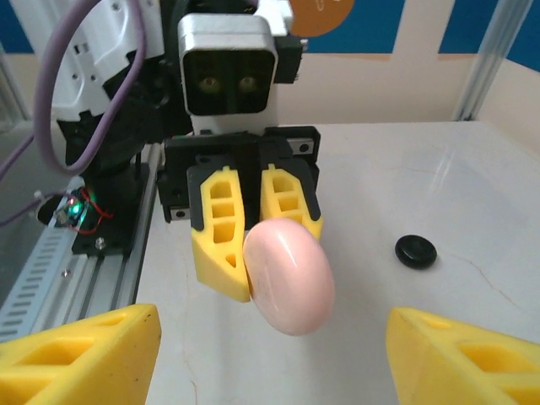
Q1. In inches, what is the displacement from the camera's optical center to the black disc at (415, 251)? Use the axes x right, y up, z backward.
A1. (7.2, -2.4, -15.9)

